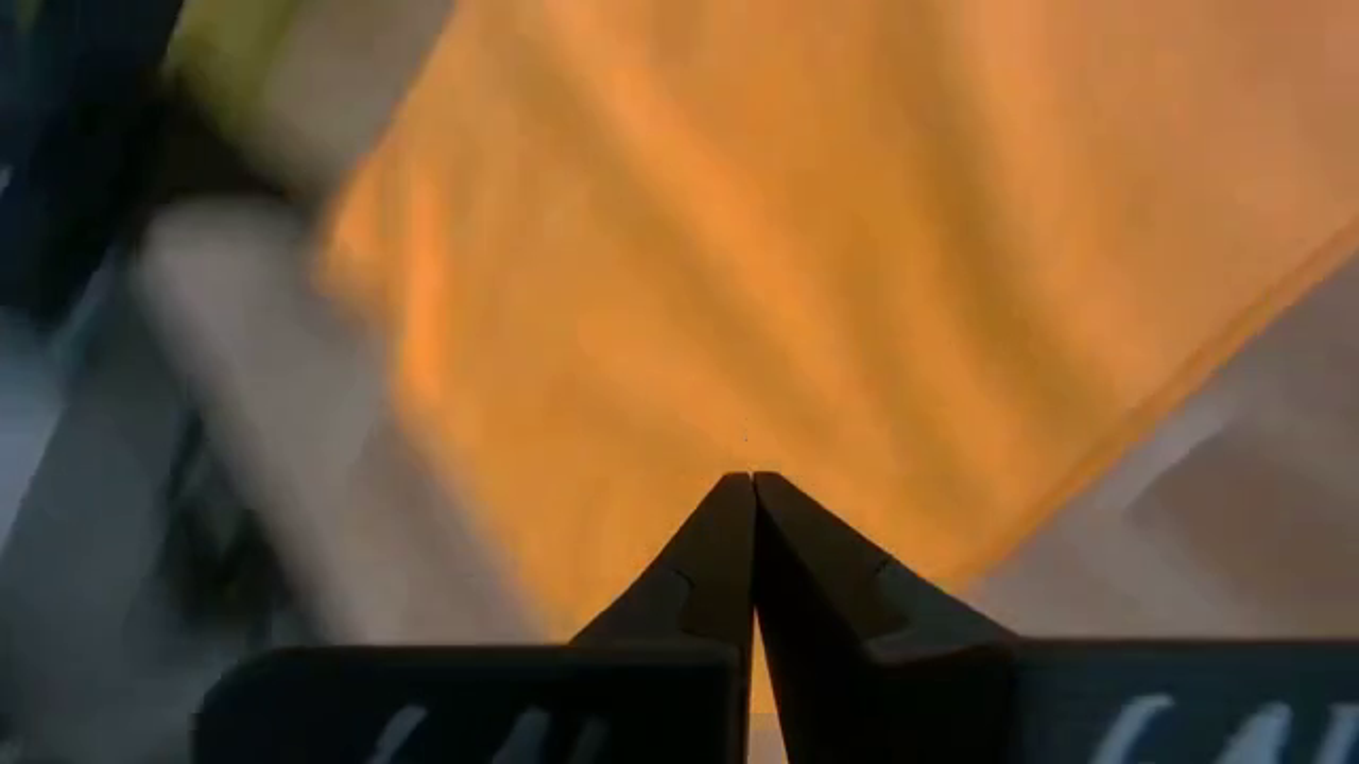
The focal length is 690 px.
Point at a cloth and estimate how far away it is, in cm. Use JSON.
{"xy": [856, 245], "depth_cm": 21.0}
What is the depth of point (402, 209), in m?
0.311
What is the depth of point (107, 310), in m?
0.451
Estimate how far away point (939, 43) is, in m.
0.199
